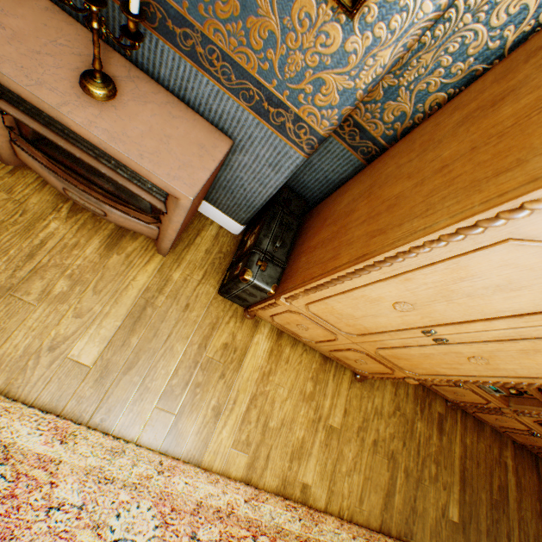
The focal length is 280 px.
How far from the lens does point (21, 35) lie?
1221mm

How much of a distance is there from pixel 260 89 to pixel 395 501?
340cm

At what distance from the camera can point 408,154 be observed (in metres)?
1.39

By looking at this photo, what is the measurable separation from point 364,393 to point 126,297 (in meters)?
2.29

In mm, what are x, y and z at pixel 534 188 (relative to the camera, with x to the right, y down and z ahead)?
(695, -218, 724)

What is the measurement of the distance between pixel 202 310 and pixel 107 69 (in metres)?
1.56

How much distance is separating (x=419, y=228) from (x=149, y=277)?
179 centimetres

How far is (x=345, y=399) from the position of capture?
2.56 meters

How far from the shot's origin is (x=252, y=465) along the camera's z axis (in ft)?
6.61

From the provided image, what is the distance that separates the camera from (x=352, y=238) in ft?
4.65

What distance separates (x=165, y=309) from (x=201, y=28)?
1.66 m

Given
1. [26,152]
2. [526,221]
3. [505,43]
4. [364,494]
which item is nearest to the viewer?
[526,221]

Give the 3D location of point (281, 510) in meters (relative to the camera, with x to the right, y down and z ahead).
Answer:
(0.08, 1.71, 1.98)

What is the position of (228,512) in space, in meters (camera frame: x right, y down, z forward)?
(-0.28, 1.59, 1.82)

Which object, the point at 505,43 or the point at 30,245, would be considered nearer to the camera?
the point at 505,43

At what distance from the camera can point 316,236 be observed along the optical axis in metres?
1.86

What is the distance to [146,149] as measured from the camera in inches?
53.2

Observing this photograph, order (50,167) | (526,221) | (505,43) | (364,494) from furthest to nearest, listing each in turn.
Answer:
1. (364,494)
2. (50,167)
3. (505,43)
4. (526,221)

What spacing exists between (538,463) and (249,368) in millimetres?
4464

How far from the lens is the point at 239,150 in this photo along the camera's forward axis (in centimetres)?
171

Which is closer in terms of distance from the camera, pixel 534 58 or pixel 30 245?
pixel 534 58

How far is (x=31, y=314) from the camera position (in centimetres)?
167

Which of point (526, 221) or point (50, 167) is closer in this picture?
point (526, 221)
